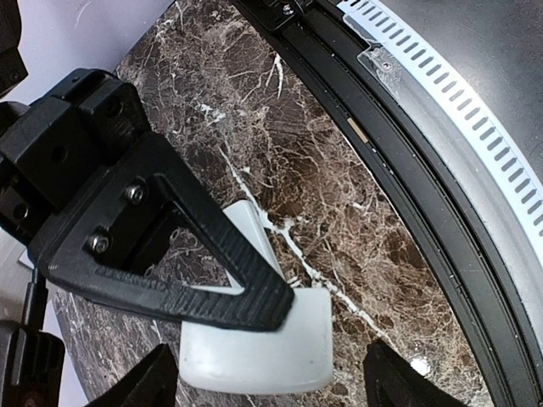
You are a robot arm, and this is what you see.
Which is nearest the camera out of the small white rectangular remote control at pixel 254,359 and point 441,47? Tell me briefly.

That would be the small white rectangular remote control at pixel 254,359.

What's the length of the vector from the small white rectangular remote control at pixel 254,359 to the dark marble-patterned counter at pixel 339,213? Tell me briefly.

0.194 metres or so.

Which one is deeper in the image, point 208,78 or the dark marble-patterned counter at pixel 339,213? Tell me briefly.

Probably point 208,78.

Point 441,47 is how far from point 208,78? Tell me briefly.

It comes to 0.274 metres.

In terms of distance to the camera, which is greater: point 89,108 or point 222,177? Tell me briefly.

I'd go with point 222,177.

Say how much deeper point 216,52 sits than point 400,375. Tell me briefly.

0.278 metres more distance.

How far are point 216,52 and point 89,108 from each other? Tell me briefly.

Around 0.316 metres, point to point.

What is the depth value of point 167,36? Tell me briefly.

Somewhere near 0.401 metres.

